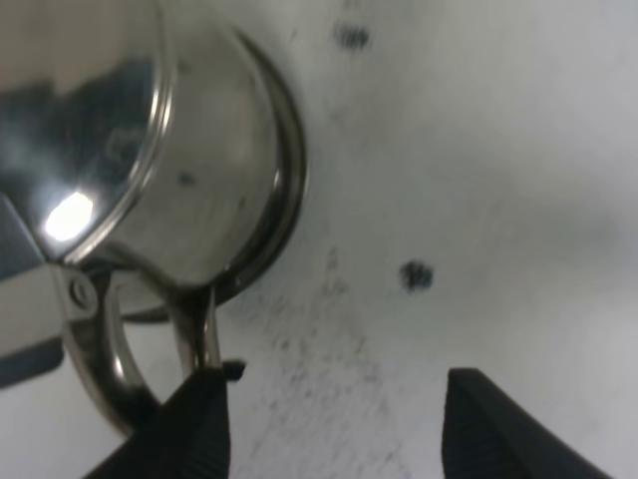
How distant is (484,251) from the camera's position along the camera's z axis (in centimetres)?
17.5

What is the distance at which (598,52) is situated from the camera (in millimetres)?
174

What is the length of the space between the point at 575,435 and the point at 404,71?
115mm

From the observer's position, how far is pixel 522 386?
0.17 meters

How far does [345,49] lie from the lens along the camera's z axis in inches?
7.18

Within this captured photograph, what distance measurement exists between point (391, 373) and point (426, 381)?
10mm

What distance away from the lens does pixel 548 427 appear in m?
0.17

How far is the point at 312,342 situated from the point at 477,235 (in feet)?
0.19

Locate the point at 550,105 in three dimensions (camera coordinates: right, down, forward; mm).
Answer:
(65, -40, 175)

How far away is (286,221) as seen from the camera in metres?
0.18

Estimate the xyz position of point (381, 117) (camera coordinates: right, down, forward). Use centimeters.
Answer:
(1.7, -3.8, 18.0)

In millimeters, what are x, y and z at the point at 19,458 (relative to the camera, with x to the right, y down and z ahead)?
(-94, 66, 189)

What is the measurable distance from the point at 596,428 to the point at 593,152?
0.08 meters

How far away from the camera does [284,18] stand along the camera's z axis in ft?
0.61

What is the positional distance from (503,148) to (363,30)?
0.179 feet

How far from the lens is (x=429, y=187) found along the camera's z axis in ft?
0.58

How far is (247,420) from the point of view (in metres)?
0.18

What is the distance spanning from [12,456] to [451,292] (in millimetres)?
144
